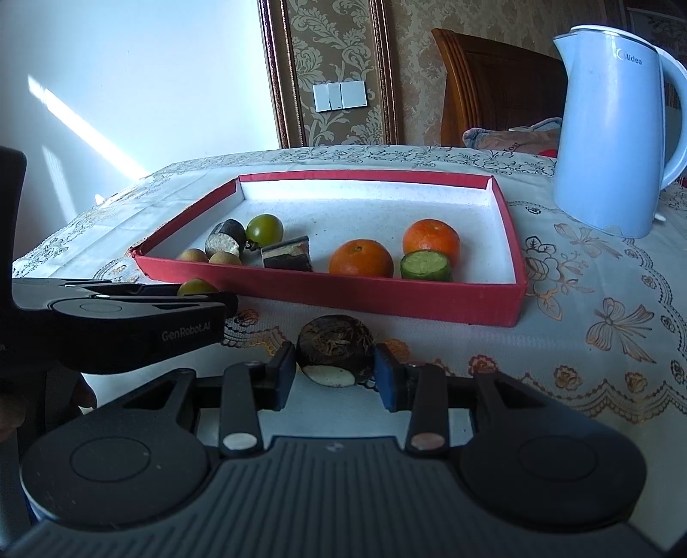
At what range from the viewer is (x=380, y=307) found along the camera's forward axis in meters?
0.196

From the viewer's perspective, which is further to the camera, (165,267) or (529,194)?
(529,194)

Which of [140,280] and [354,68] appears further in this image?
[354,68]

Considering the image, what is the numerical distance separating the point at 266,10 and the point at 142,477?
1030 millimetres

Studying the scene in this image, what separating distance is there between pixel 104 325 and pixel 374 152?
0.544m

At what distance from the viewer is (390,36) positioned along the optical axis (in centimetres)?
86.4

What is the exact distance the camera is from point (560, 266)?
217 mm

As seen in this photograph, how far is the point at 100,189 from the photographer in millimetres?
825

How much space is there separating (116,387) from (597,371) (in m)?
0.302

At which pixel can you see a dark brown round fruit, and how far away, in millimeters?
[335,345], 137 millimeters

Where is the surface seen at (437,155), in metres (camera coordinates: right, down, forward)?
(0.179, -0.200, 0.506)

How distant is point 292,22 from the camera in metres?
0.730

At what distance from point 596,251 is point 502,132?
3.115ft

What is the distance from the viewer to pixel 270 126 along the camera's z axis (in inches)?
35.34

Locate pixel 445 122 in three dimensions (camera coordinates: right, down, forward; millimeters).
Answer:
(429, -569, 1078)

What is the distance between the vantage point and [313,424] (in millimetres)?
144

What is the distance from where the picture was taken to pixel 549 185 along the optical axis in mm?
365
